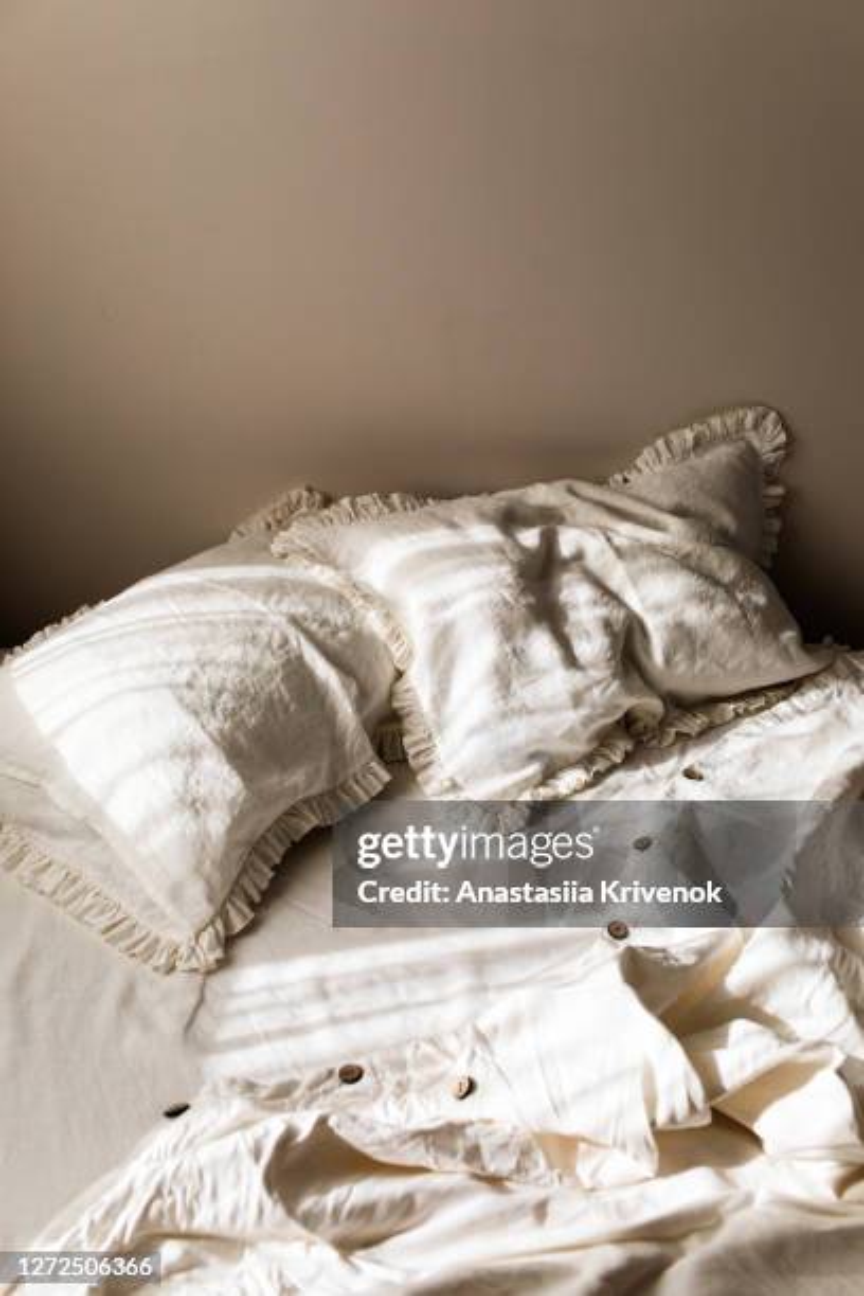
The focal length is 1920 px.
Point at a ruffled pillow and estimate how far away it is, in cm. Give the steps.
Pixel: (574, 610)
Endpoints: (392, 649), (769, 555)
Span in pixels = √((769 − 392)² + (649 − 555)²) = 389 px
Actual span ≈ 58.0 cm
Depth = focal length × actual span / span in pixels = 1920 × 58.0 / 389 = 286.3 cm
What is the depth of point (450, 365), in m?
3.09
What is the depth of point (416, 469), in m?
3.19
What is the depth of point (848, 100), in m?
2.87
